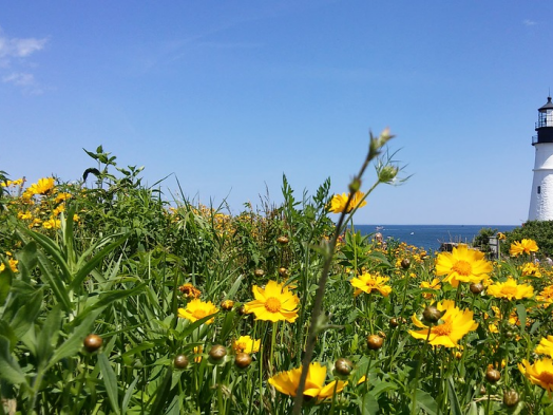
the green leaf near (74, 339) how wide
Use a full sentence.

Side to side, the width of the green leaf near (74, 339) is about 1.3 centimetres.

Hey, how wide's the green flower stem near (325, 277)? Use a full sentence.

The real-world width of the green flower stem near (325, 277) is close to 0.4 centimetres.

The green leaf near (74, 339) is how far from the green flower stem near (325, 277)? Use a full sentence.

The green flower stem near (325, 277) and the green leaf near (74, 339) sit about 26.5 centimetres from each other.

